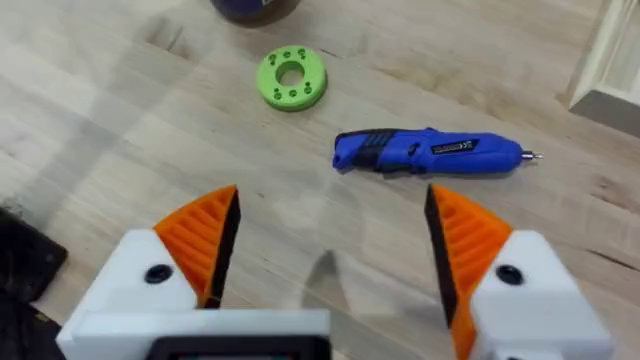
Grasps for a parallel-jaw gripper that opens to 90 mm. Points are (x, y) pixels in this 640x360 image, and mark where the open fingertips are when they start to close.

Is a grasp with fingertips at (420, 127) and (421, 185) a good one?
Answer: Yes

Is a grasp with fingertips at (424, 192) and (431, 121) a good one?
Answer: Yes

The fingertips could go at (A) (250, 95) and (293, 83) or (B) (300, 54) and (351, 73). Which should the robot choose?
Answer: A

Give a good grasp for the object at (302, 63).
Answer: [[294, 81], [332, 67]]

